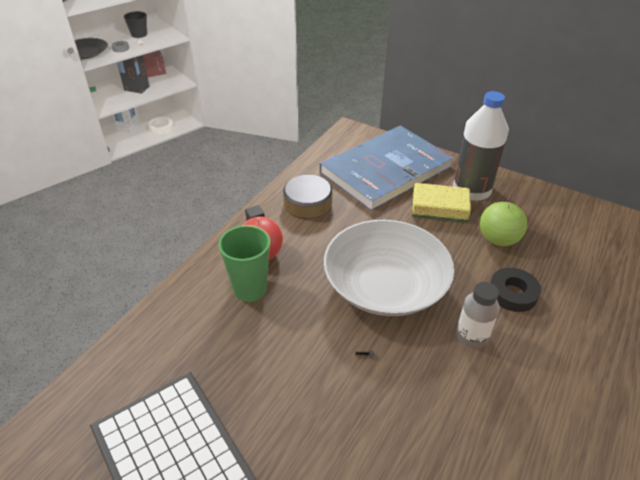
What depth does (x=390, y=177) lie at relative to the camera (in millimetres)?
994

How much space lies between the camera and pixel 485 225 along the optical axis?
2.864 feet

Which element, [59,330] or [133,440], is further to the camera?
[59,330]

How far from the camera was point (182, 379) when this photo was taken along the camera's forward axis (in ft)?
2.287

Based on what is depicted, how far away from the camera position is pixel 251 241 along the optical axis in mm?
799

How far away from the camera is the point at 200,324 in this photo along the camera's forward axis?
77.8 cm

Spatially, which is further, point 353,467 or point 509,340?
point 509,340

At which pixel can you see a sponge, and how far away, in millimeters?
(441, 203), 930 millimeters

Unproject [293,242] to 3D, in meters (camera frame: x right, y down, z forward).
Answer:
(-0.043, 0.004, 0.900)

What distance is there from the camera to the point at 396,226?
870mm

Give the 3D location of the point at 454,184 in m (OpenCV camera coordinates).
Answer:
(0.242, -0.100, 0.999)

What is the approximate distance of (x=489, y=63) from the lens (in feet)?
3.869

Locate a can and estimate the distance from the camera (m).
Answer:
(307, 196), 0.931 m

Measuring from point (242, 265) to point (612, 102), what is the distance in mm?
827

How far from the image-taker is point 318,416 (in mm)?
677

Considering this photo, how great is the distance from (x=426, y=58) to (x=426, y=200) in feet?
1.533

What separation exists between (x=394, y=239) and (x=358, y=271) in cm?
8.1

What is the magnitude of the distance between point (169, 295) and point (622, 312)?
25.90 inches

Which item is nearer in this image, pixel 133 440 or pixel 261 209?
pixel 133 440
